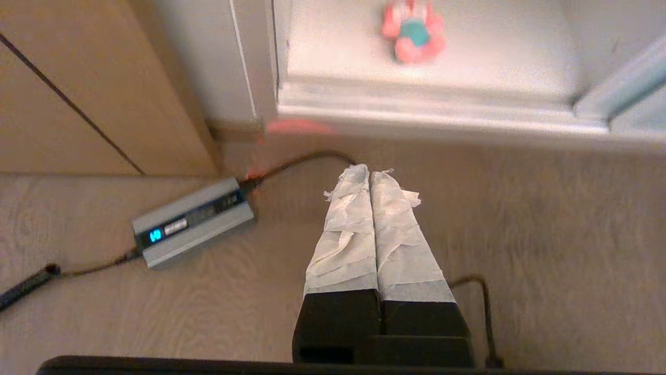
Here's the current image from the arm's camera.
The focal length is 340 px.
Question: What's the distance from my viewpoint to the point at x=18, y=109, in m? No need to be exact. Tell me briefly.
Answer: Depth: 0.49m.

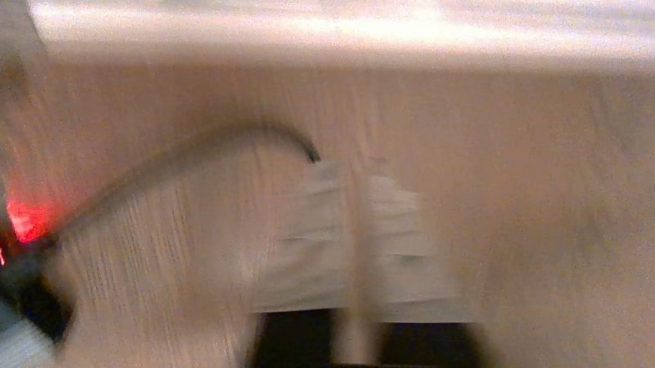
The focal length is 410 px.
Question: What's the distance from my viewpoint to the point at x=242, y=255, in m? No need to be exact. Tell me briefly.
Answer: Depth: 0.37m.

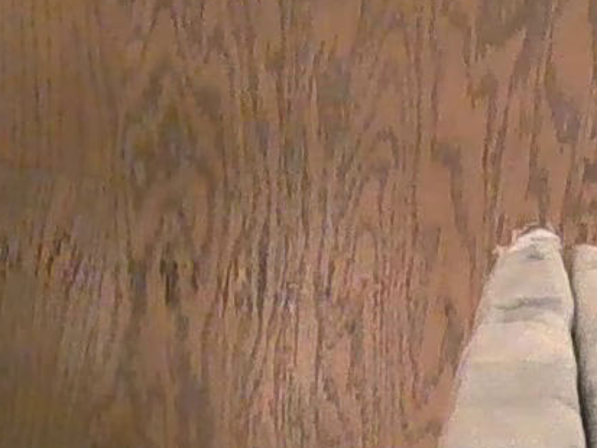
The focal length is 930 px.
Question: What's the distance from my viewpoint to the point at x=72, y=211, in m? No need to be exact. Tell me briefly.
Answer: Depth: 0.55m.

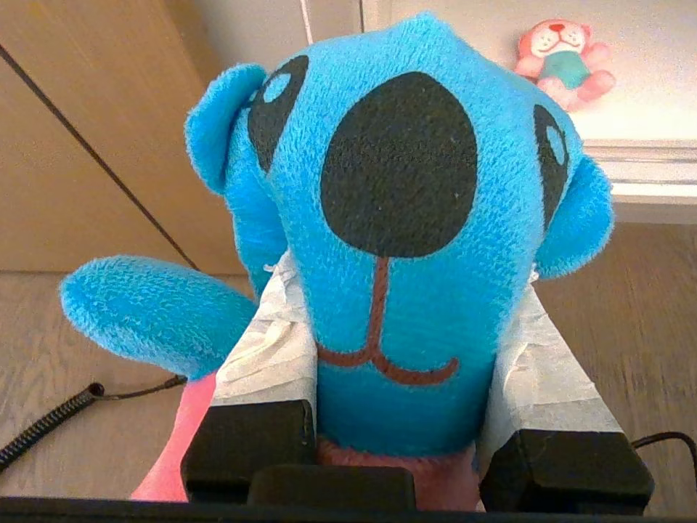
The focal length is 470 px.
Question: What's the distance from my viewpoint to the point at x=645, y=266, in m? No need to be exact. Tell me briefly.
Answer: Depth: 0.73m.

